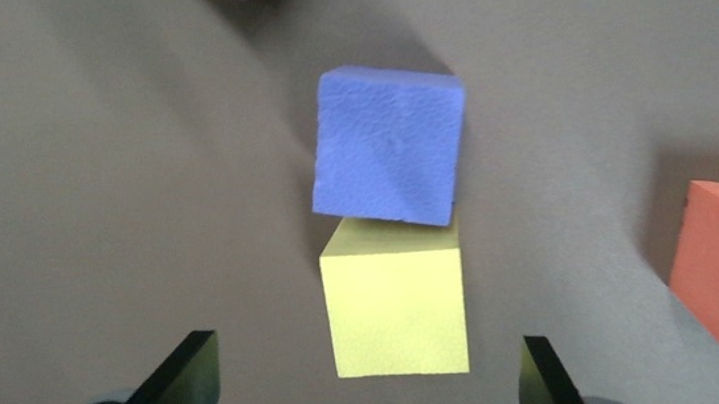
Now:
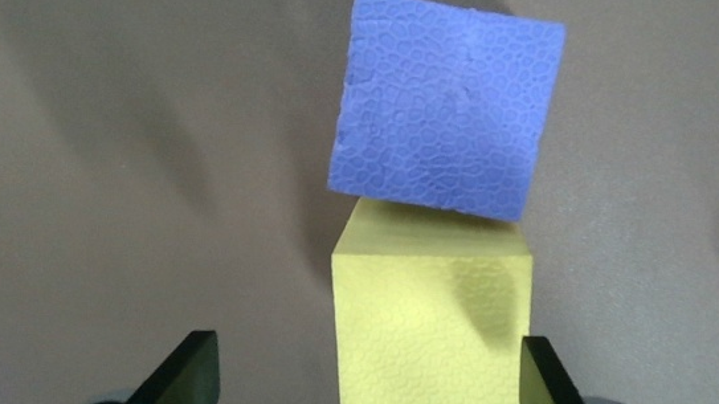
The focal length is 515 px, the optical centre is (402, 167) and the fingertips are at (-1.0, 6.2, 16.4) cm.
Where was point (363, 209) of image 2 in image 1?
[346, 223]
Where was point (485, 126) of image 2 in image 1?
[416, 161]
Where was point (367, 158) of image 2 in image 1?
[338, 189]
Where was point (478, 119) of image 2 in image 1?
[411, 157]
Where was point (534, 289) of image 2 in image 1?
[472, 270]
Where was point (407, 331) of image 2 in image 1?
[377, 308]
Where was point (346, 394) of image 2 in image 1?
[339, 356]
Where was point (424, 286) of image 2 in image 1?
[387, 275]
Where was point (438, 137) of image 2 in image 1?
[385, 171]
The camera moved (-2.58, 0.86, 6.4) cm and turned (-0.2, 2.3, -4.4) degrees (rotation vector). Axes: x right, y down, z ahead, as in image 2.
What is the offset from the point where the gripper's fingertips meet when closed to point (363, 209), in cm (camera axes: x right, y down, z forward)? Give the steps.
Same point in image 1: (346, 223)
Lens distortion: small
Without the rotation = (346, 223) rotated by (0.2, -2.3, 4.4) degrees = (321, 216)
Parallax in x = 321 - 363 = -42 px
Pixels from centre = 321 - 402 = -81 px
Depth = (focal length * move right - pixels from centre * move ahead) / parallax = (515 * (-2.58) - (-81) * 6.4) / (-42) = (-1328.7 - (-518.4)) / (-42) = -810.3 / (-42) = 19.3 cm
Right of the camera = (x - centre x) * depth / focal length = (363 - 402) * 19.3 / 515 = -1.5 cm
Down from the camera = (y - centre y) * depth / focal length = (209 - 167) * 19.3 / 515 = 1.6 cm
Offset = (right, down, depth) - fingertips = (-1.5, 1.6, 19.3) - (-1.0, 6.2, 16.4) = (-0.5, -4.6, 2.9) cm
Is that point where the fingertips would close? no
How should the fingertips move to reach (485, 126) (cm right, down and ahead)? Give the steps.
Same point in image 1: (416, 161)
Lens distortion: small
Without the rotation = (416, 161) rotated by (0.2, -2.3, 4.4) degrees = (396, 160)
Parallax in x = 396 - 485 = -89 px
Pixels from centre = 396 - 402 = -6 px
Depth = (focal length * move right - pixels from centre * move ahead) / parallax = (515 * (-2.58) - (-6) * 6.4) / (-89) = (-1328.7 - (-38.4)) / (-89) = -1290.3 / (-89) = 14.5 cm
Right of the camera = (x - centre x) * depth / focal length = (485 - 402) * 14.5 / 515 = 2.3 cm
Down from the camera = (y - centre y) * depth / focal length = (126 - 167) * 14.5 / 515 = -1.2 cm
Offset = (right, down, depth) - fingertips = (2.3, -1.2, 14.5) - (-1.0, 6.2, 16.4) = (3.3, -7.4, -1.9) cm
Is that point where the fingertips would close? no
